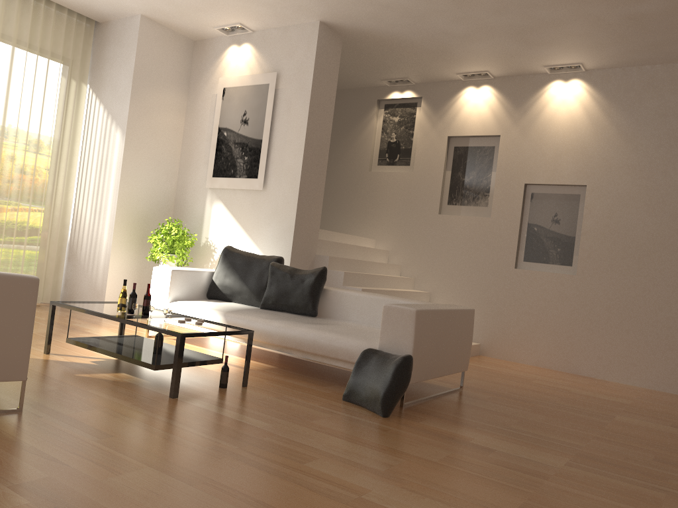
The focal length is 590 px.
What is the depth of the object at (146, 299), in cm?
459.2
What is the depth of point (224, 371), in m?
4.277
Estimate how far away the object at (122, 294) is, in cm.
460.3
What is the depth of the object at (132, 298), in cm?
454.5
